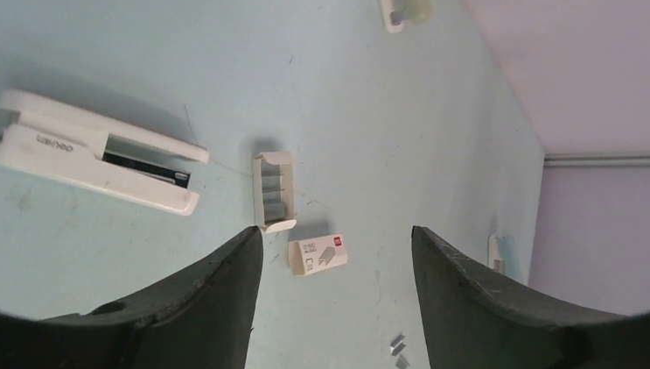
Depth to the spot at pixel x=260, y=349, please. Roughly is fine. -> 31 centimeters
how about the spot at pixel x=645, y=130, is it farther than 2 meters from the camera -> no
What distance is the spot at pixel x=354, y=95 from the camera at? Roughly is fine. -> 39 centimeters
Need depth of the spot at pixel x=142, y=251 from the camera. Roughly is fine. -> 25 centimeters
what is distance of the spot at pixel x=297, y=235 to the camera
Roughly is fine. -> 34 centimeters
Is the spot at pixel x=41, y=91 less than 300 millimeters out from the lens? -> yes
